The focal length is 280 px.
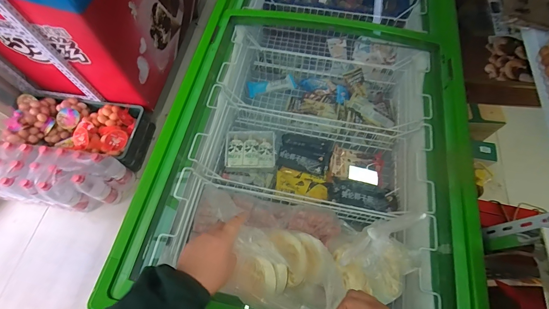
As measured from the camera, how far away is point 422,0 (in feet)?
3.340

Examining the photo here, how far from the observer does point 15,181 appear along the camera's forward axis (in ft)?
3.988

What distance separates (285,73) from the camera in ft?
3.816

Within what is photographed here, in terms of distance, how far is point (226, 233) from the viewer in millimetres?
429

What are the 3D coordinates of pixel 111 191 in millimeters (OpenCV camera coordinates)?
(-803, 181, 1364)

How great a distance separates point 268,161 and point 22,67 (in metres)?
1.377

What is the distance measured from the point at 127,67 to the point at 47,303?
1.143 meters

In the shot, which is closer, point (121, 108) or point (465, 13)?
point (465, 13)

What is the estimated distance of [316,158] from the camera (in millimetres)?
1003

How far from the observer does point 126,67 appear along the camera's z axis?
1330mm

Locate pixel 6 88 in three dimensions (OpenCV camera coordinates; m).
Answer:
(-1.337, -0.331, 1.378)

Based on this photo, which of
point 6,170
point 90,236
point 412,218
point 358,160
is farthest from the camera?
point 90,236

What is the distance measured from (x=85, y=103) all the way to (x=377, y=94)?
1497 millimetres

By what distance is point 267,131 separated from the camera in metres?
0.978

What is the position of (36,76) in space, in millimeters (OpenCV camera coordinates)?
(-1223, -398, 1420)

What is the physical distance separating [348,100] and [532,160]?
3.387 feet

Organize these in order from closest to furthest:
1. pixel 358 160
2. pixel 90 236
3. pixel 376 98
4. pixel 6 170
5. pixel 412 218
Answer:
pixel 412 218 → pixel 358 160 → pixel 376 98 → pixel 6 170 → pixel 90 236

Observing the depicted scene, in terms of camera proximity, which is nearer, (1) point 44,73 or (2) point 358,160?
(2) point 358,160

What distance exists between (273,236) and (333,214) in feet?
1.046

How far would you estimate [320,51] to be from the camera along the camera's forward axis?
1259mm

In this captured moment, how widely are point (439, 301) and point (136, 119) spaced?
147.5 cm

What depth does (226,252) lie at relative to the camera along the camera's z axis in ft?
1.380

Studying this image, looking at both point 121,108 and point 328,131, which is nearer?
point 328,131
